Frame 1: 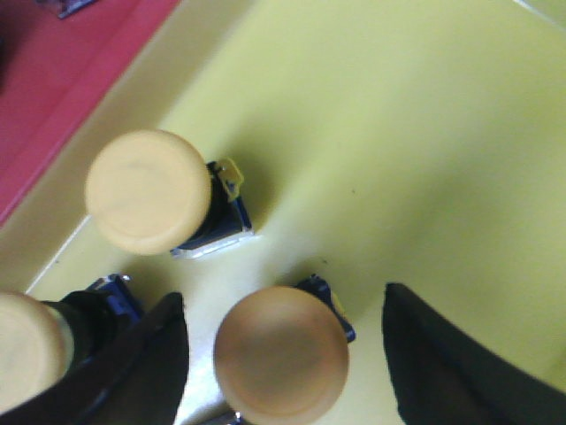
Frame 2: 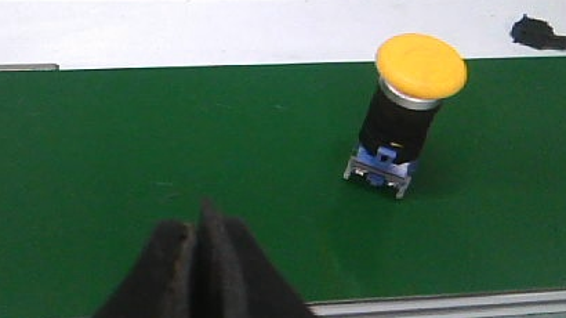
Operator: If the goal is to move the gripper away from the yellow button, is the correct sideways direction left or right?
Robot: left
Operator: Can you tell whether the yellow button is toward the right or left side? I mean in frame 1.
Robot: left
